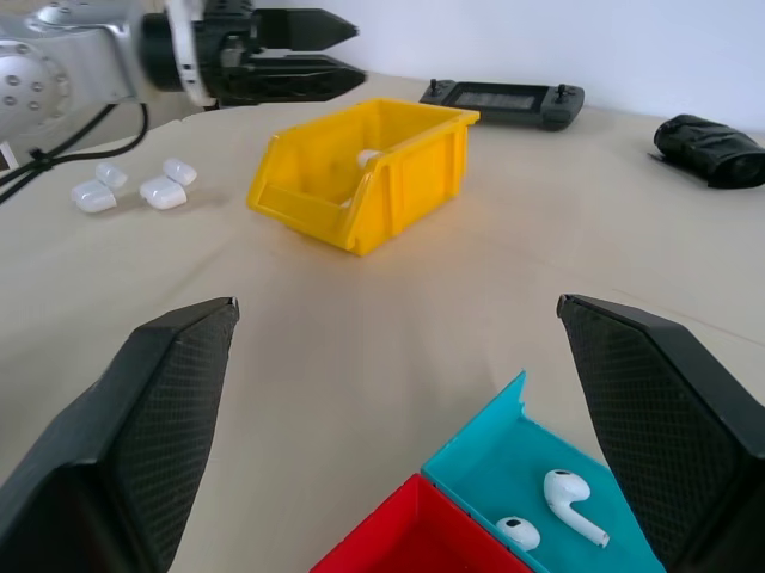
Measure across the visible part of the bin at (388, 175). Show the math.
True size ≈ 17.8 cm
Edges: (269, 145), (457, 193)
Size in the image = √((457 - 269)² + (193 - 145)²) = 194 px
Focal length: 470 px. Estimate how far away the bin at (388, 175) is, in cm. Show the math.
Depth = focal length · true size / size in the image = 470 · 17.8 / 194 = 43.1 cm
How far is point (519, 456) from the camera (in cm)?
21.5
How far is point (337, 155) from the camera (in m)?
0.475
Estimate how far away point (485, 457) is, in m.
0.217
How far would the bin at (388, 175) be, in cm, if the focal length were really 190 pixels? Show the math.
Depth = focal length · true size / size in the image = 190 · 17.8 / 194 = 17.4 cm
